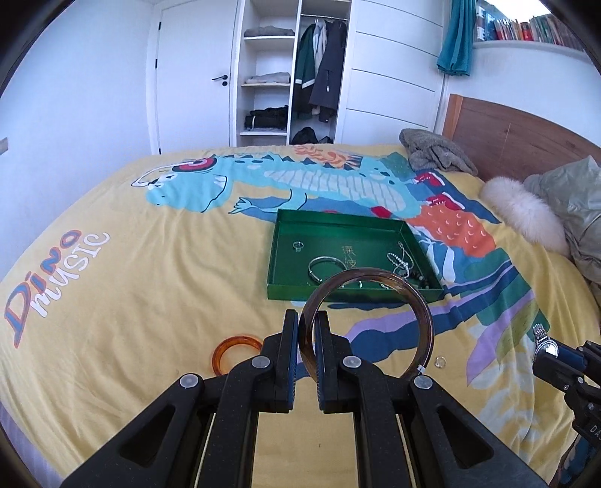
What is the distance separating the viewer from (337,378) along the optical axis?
0.073 meters

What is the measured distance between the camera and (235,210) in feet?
1.759

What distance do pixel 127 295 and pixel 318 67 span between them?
1.629 meters

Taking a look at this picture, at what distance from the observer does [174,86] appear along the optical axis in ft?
4.996

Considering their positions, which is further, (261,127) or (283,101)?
(283,101)

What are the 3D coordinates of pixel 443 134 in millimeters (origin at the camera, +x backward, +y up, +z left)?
(-1166, 795, -903)

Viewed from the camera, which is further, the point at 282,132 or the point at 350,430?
the point at 282,132

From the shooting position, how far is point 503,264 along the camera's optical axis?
37.9 centimetres

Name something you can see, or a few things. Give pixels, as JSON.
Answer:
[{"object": "dark bangle", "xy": [376, 296]}]

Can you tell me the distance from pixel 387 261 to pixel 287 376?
0.411 meters

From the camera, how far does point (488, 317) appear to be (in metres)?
0.328

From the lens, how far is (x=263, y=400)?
0.213 feet

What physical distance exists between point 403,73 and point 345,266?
155.4 centimetres

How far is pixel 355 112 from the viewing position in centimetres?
132.7

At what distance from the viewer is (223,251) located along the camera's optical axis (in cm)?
42.0

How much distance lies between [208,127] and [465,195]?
218.1cm

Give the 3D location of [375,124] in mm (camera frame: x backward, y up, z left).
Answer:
(-1375, 913, -481)

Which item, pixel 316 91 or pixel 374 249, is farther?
pixel 316 91
